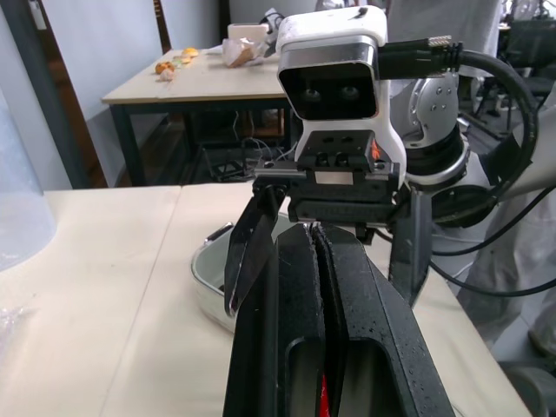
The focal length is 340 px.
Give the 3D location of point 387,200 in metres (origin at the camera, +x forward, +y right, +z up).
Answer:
(0.173, 0.055, 0.004)

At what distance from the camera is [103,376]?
33.9 centimetres

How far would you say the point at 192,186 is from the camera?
67.1cm

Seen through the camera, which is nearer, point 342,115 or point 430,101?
point 342,115

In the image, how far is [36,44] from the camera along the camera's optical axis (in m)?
0.960

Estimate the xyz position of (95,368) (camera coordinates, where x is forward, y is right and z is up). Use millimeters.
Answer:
(347, -188, -164)

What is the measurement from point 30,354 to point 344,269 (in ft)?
1.406

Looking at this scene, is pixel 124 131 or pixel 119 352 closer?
pixel 119 352

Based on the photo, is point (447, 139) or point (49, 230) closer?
point (447, 139)

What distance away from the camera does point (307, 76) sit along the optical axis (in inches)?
5.75

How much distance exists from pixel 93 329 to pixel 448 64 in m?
0.424

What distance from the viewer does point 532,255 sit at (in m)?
0.830

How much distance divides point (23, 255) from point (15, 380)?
8.38 inches

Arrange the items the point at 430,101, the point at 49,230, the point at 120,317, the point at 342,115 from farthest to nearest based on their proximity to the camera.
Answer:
the point at 49,230 → the point at 120,317 → the point at 430,101 → the point at 342,115

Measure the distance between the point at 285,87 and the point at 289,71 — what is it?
0.011m

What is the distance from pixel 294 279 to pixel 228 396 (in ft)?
0.077

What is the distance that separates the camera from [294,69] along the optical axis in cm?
14.4

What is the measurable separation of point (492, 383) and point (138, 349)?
360 millimetres

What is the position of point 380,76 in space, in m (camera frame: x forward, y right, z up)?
(0.148, 0.044, 0.057)

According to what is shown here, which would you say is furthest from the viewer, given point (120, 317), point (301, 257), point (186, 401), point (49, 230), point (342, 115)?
point (49, 230)

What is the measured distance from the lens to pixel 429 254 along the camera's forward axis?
14.9 centimetres

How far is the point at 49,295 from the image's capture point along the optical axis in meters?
0.432

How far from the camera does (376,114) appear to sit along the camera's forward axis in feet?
0.530
